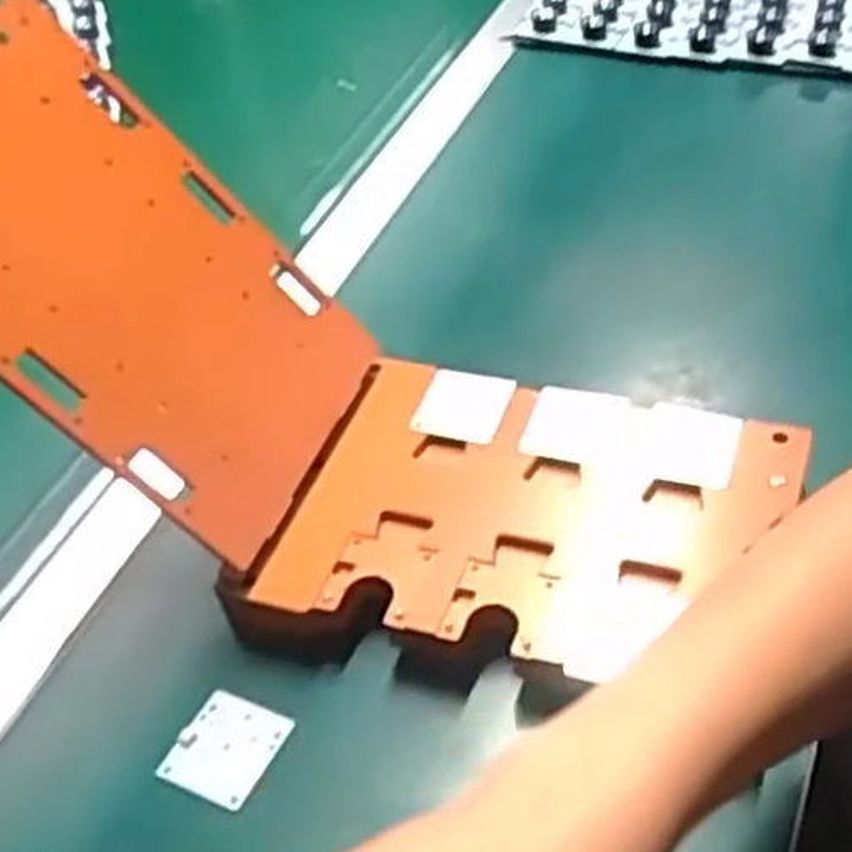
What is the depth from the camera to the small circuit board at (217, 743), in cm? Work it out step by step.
Edges: (255, 704), (194, 796)
Real size parallel to the image plane ≈ 5.0 cm
Size in the image = sqrt((255 - 194)^2 + (796 - 704)^2) = 110 px
Focal length ≈ 1070 px
Distance = focal length * real size / size in the image = 1070 * 5.0 / 110 = 48.6 cm
